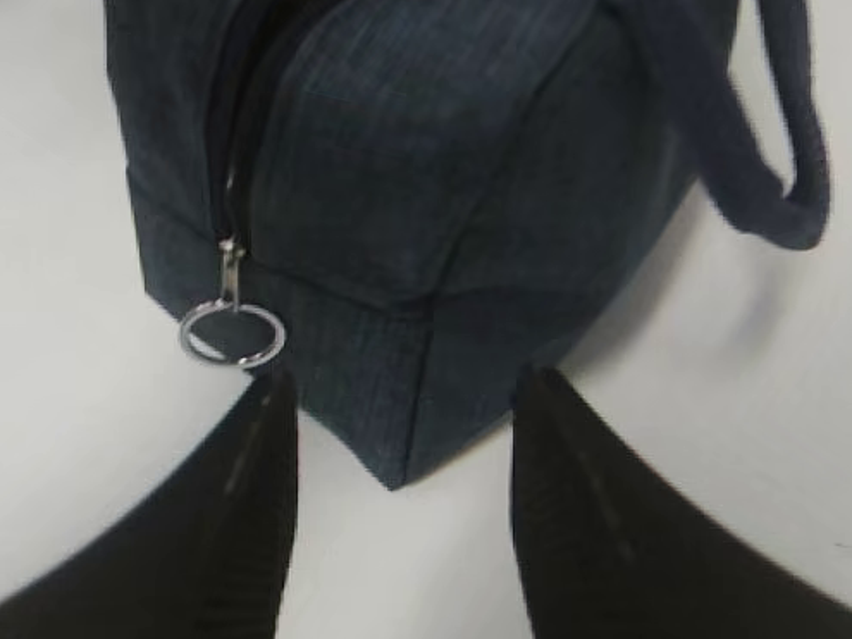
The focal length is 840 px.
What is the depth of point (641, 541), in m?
0.077
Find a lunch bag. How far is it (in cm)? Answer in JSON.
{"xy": [424, 102], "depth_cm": 16.3}
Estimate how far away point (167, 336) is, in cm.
32.7
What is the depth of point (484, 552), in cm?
27.0
